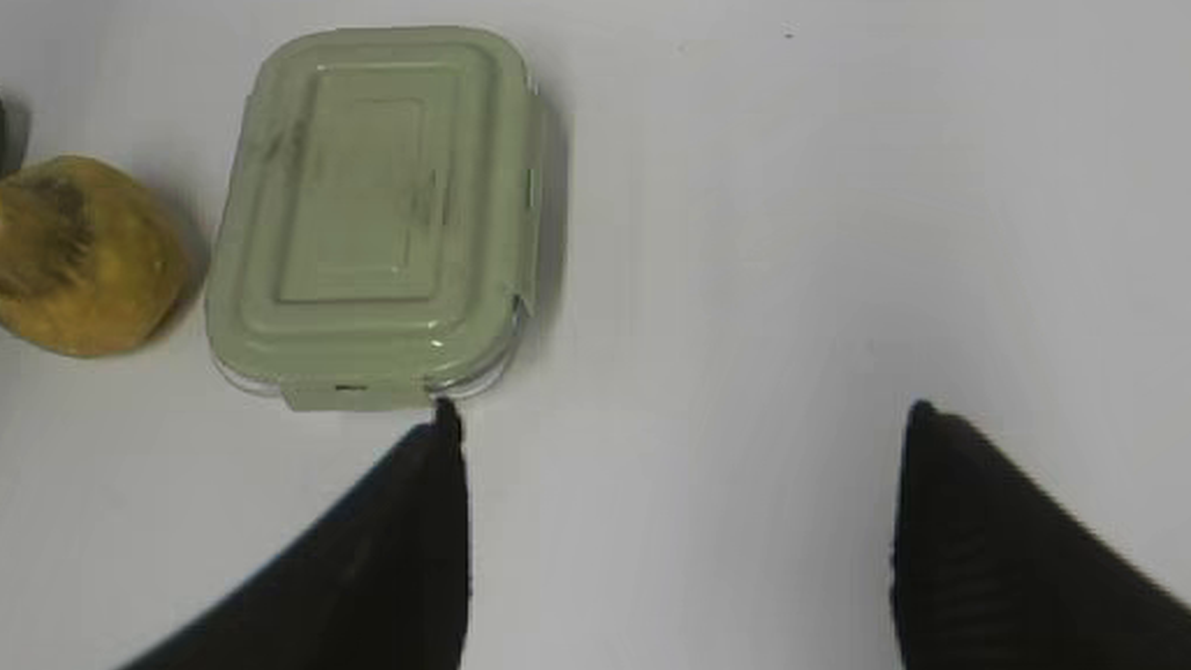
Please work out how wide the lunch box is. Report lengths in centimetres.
My estimate is 10.7 cm.

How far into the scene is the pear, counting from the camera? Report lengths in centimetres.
Roughly 37.8 cm from the viewpoint.

